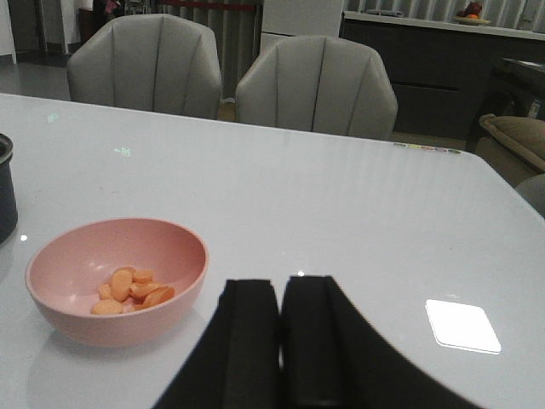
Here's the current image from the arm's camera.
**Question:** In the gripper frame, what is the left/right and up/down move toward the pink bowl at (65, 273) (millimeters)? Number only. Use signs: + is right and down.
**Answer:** (-172, 110)

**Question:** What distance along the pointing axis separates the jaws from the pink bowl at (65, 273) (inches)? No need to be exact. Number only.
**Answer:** 8

